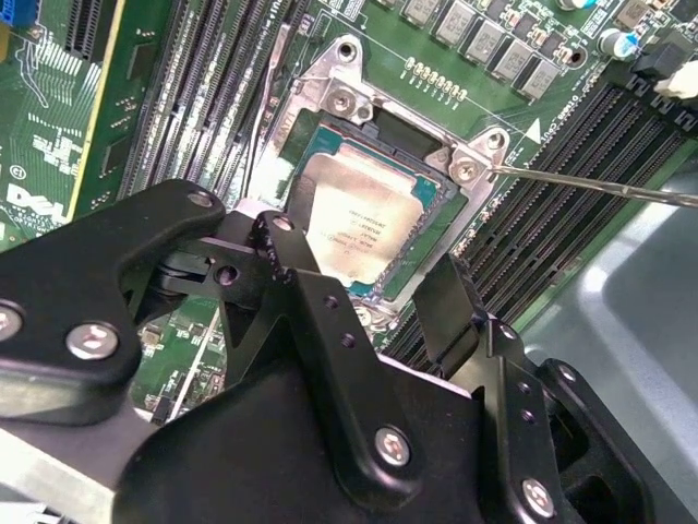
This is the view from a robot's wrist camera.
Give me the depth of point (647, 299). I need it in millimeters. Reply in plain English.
The distance from the camera to point (647, 299) is 145 mm.
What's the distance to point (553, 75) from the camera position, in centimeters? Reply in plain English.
Point (553, 75) lies at roughly 12.9 cm from the camera.
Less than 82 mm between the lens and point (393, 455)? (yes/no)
yes
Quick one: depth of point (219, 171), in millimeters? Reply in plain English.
Measured from the camera, point (219, 171) is 147 mm away.
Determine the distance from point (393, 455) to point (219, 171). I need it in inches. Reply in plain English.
The direct distance between point (393, 455) and point (219, 171) works out to 4.5 in.
